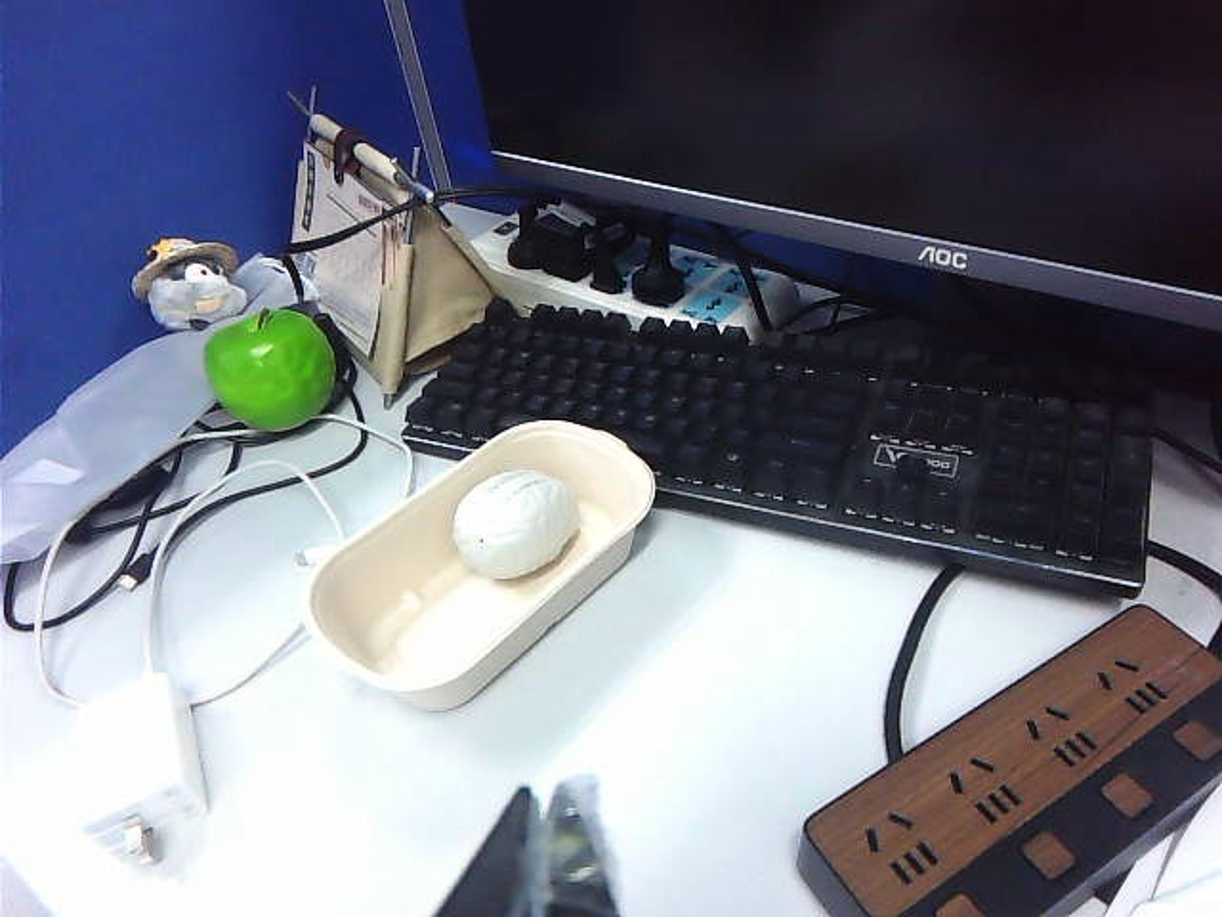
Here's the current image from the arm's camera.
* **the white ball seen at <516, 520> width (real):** 0.068 m
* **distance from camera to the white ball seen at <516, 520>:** 0.456 m
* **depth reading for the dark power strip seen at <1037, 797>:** 0.329 m
